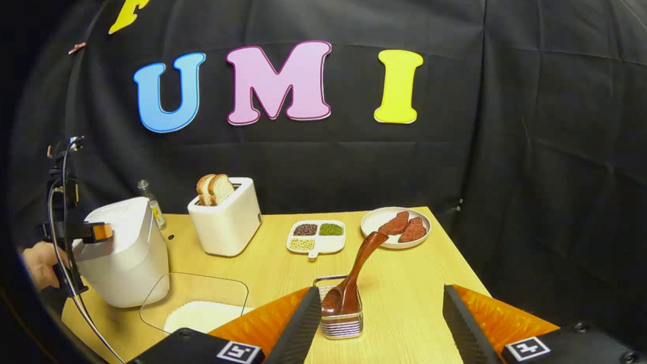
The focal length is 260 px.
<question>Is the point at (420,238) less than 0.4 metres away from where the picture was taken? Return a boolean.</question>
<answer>false</answer>
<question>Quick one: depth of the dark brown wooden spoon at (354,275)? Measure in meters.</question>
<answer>The dark brown wooden spoon at (354,275) sits 0.378 metres from the camera.</answer>
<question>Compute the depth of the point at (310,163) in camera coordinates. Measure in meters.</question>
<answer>Relative to the camera, the point at (310,163) sits at a depth of 0.873 metres.</answer>
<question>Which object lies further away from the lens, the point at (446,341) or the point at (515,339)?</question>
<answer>Between the point at (446,341) and the point at (515,339), the greater distance from the camera belongs to the point at (446,341).</answer>
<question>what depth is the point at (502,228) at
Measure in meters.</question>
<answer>The camera is separated from the point at (502,228) by 0.743 metres.</answer>
